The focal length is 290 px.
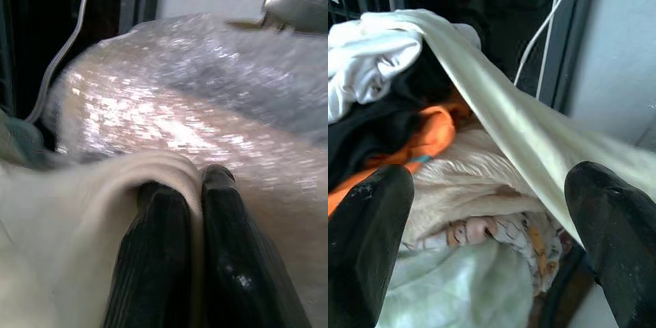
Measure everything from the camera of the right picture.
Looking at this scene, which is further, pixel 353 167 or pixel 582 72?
pixel 582 72

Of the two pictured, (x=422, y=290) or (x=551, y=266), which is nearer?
(x=422, y=290)

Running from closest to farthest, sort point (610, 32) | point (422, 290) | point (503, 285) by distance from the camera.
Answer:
1. point (422, 290)
2. point (503, 285)
3. point (610, 32)

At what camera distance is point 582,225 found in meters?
0.09

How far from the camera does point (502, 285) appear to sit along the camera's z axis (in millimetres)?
243

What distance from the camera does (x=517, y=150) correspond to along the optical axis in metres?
0.23

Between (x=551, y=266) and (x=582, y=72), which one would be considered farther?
(x=582, y=72)

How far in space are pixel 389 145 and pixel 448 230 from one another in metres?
0.08

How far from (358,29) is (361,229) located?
245 millimetres

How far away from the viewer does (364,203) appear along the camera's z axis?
0.07 metres

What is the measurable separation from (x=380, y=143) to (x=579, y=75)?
75.9 cm

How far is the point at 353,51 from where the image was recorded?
214mm

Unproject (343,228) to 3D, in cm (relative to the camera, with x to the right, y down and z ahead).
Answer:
(-3.2, 1.4, 6.0)

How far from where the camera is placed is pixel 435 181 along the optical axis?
206mm

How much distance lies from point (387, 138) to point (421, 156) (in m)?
0.03

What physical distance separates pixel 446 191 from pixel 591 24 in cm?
73.3

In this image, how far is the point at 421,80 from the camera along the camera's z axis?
23.6cm

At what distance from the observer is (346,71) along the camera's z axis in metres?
0.21

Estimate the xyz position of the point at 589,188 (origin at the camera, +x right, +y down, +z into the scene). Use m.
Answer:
(0.029, 0.007, 0.086)

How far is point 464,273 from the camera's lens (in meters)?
0.21

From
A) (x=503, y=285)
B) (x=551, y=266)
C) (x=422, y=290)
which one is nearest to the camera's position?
(x=422, y=290)

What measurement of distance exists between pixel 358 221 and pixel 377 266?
0.01m

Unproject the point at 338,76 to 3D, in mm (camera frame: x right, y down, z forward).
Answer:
(-121, -69, 217)
